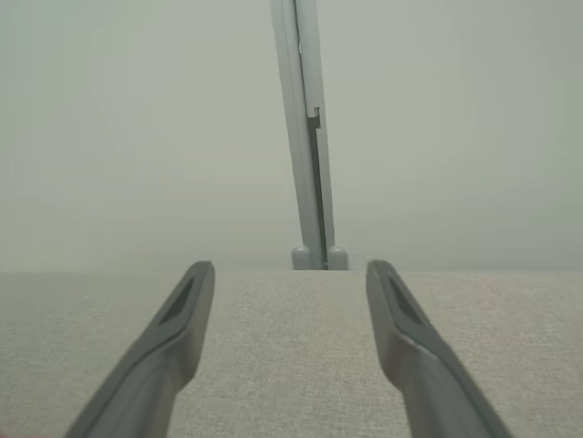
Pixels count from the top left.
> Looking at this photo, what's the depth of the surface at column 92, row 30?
about 68.9 centimeters
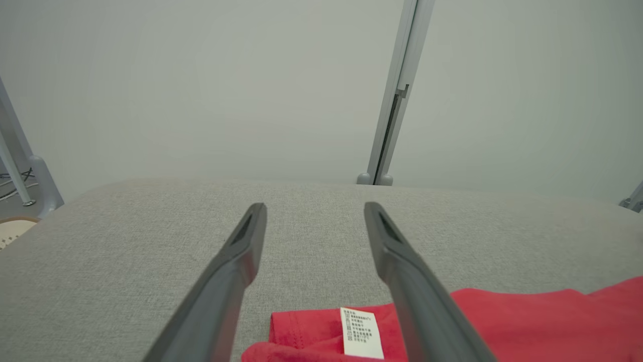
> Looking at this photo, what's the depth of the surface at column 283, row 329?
about 17.6 centimeters
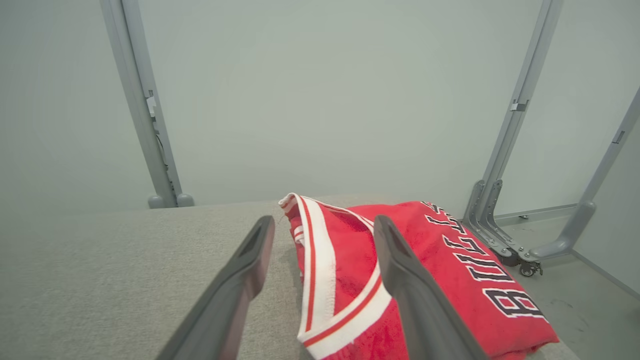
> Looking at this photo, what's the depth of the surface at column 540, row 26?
about 63.4 centimeters
